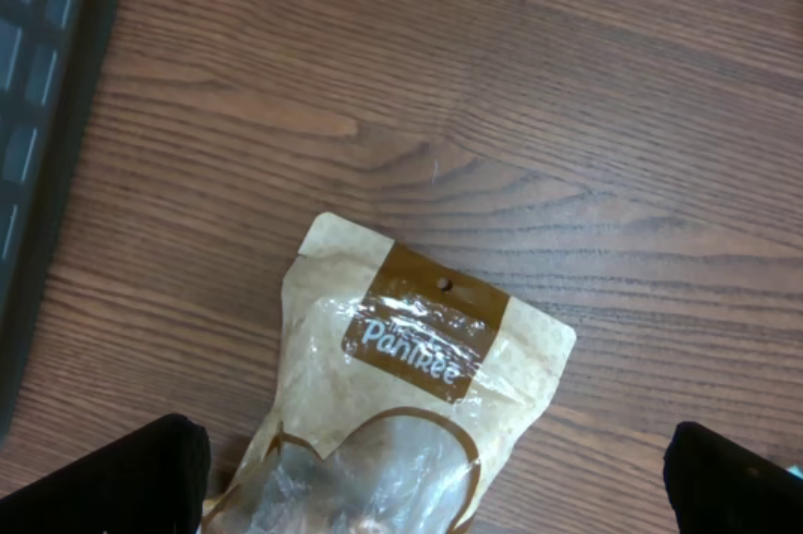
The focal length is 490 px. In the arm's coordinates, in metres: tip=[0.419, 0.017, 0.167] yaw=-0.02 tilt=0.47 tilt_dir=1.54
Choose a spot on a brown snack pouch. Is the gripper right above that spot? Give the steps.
Brown snack pouch: pixel (424, 360)
Going straight down, the gripper lands at: (426, 340)
Error right in the image ~ -0.001 m
Error up in the image ~ -0.010 m
Image right, in the arm's axes = (cos(yaw), sin(yaw)) = (cos(-0.02), sin(-0.02)) = (1.000, -0.020)
Image up, in the arm's axes = (-sin(yaw), cos(yaw)) = (0.020, 1.000)
Move = error right * image right + error up * image up = -0.001 * (1.000, -0.020) + (-0.010) * (0.020, 1.000) = (-0.001, -0.010) m
Target = tip + move = (0.419, 0.017) + (-0.001, -0.010) = (0.418, 0.007) m
Length of the move = sqrt((-0.001)**2 + (-0.010)**2) = 0.010 m
Lined up (within 0.02 m)? 0.010 < 0.02, so yes
